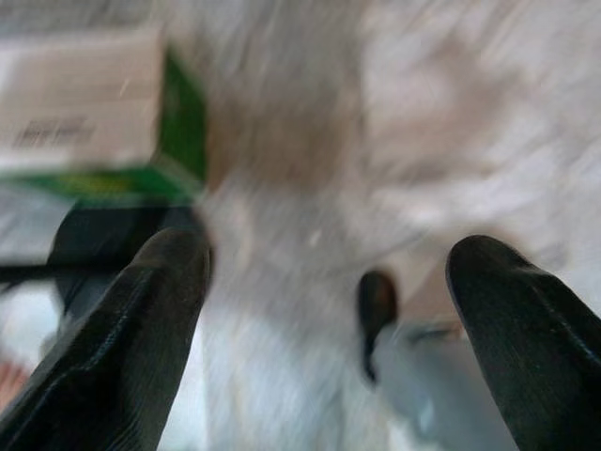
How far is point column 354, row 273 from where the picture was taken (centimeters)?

64.4 cm

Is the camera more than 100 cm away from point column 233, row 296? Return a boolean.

false

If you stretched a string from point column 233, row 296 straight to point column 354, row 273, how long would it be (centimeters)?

21.2 cm

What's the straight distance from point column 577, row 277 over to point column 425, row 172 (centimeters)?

28.4 cm

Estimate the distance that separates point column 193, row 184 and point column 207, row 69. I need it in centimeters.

24.7 cm

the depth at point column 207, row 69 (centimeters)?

73.2 cm

